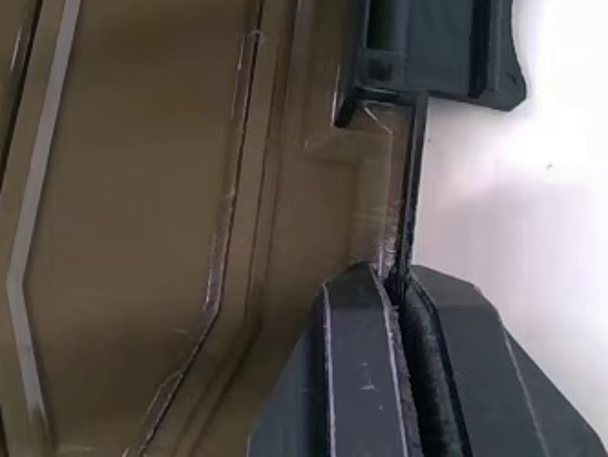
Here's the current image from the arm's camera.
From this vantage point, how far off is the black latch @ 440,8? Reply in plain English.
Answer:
I'd say 114 millimeters.
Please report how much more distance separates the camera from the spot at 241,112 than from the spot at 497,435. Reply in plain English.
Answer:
47 millimeters behind.
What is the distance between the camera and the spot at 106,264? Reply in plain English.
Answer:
The spot at 106,264 sits about 99 millimeters away.
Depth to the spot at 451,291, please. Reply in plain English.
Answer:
Somewhere near 82 millimeters.
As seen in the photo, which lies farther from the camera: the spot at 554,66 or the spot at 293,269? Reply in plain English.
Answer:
My answer is the spot at 554,66.
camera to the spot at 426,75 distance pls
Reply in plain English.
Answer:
The depth is 110 millimeters.
